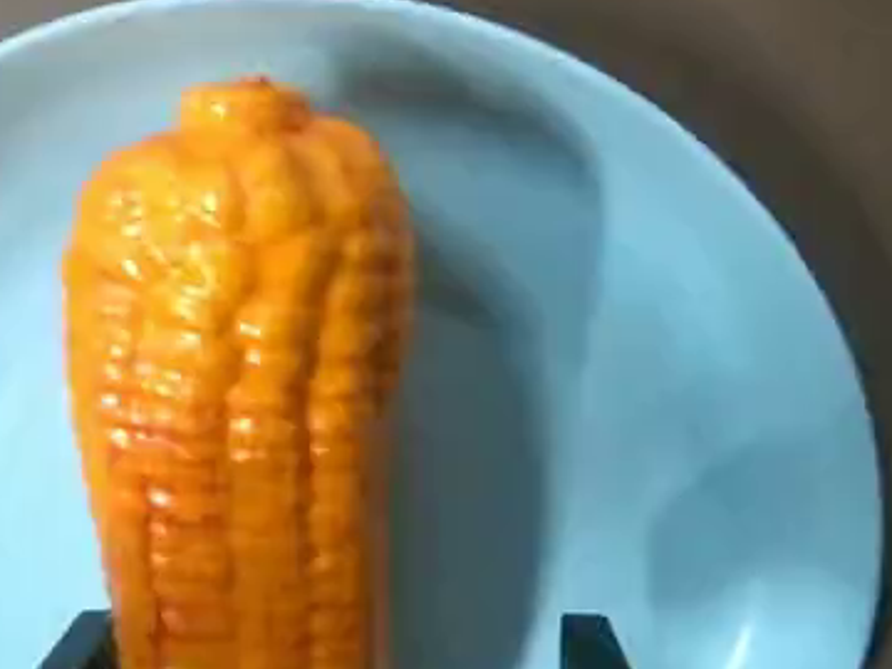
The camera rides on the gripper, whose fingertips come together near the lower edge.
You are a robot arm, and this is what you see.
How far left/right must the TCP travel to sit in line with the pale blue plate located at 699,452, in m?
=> Around 0.059 m to the right.
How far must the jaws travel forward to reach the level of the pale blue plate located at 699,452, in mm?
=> That'd be 12 mm.
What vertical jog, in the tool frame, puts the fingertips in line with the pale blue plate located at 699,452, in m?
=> Move 0.028 m up.
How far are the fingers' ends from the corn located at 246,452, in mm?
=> That's about 56 mm.
